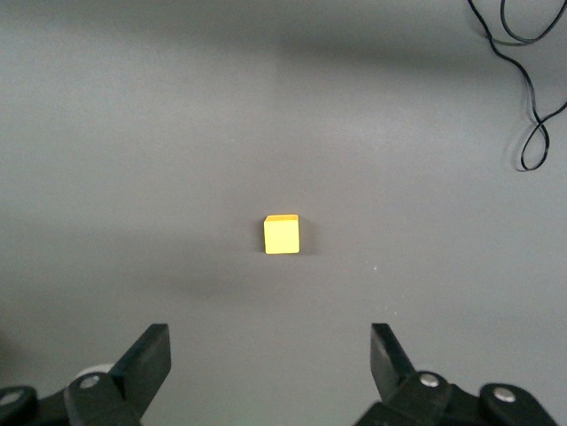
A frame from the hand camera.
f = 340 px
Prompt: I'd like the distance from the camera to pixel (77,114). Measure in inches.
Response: About 21.4 in

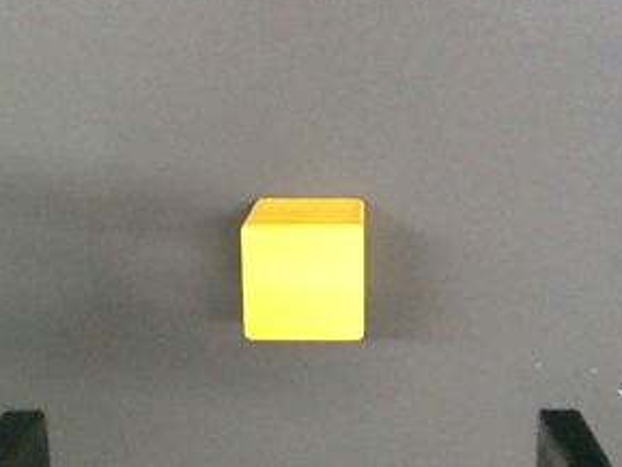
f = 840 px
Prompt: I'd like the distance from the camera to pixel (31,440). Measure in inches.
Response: About 5.9 in

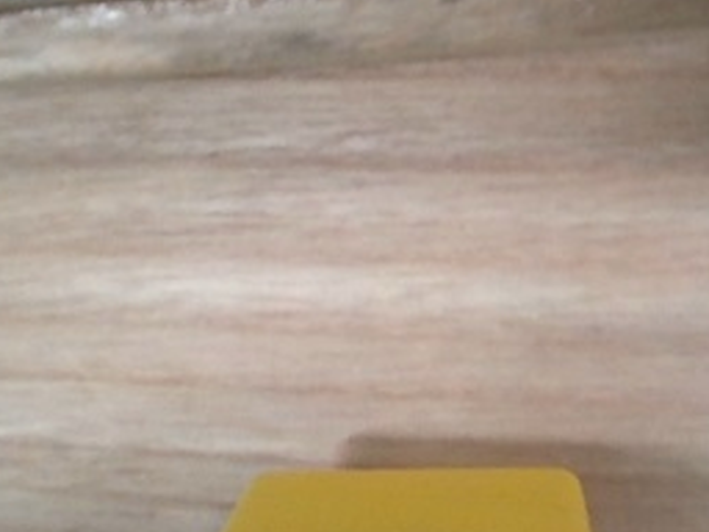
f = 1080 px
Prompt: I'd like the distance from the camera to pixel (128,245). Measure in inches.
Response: About 7.1 in

